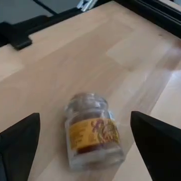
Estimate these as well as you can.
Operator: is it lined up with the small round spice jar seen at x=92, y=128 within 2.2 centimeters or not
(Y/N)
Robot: Y
